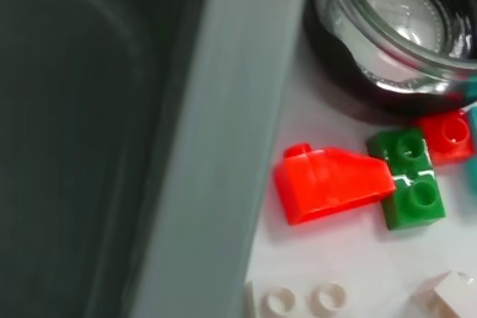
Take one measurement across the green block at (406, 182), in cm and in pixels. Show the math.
Real span: about 3.3 cm
Opposite edges: (392, 130), (418, 225)
Span in pixels = sqrt((418 - 392)^2 + (225 - 130)^2) = 98 px
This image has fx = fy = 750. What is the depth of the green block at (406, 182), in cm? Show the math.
Depth = focal length * real span / span in pixels = 750 * 3.3 / 98 = 25.3 cm
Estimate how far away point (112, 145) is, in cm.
23.9
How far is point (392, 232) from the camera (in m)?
0.25
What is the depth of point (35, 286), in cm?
22.9
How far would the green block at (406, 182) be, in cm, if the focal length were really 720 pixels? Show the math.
Depth = focal length * real span / span in pixels = 720 * 3.3 / 98 = 24.2 cm
